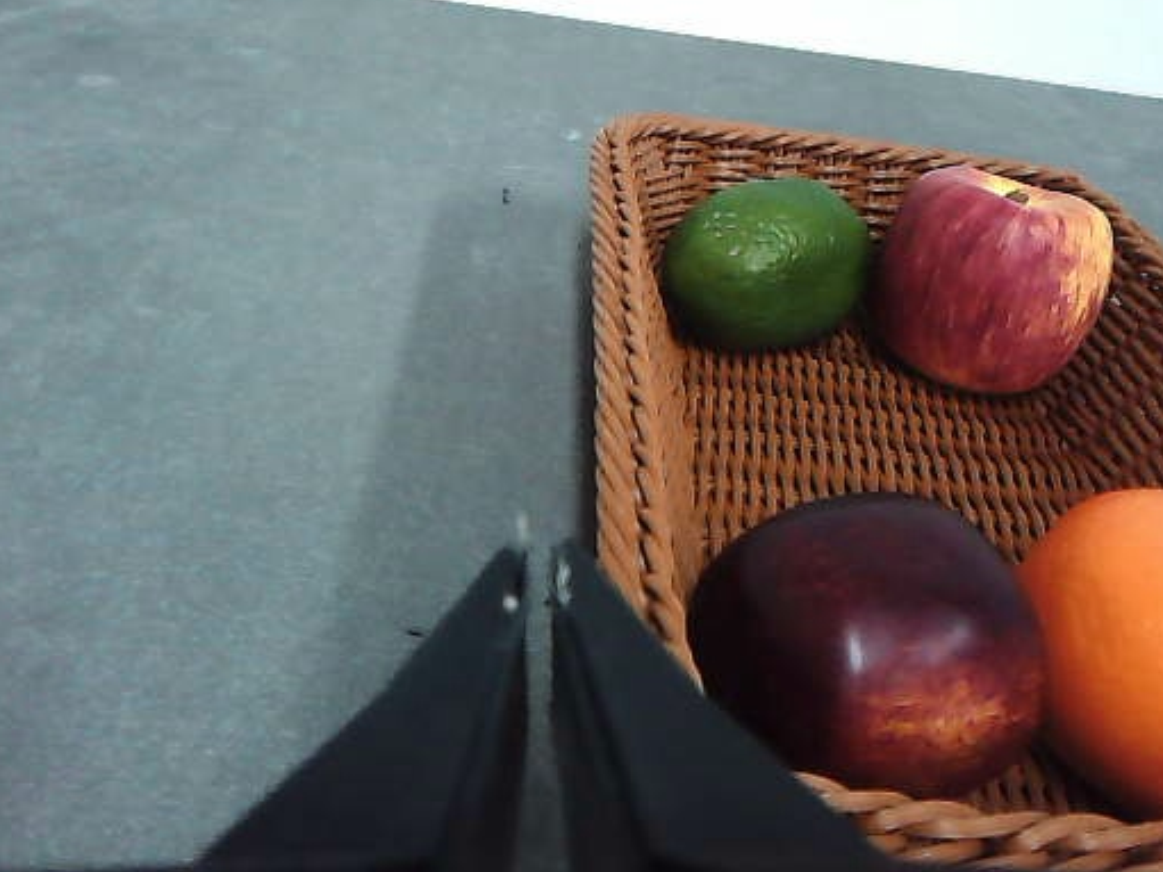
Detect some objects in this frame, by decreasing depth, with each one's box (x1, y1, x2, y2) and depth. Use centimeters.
red apple: [869, 166, 1113, 394]; 32.6 cm
red apple: [687, 494, 1045, 797]; 19.2 cm

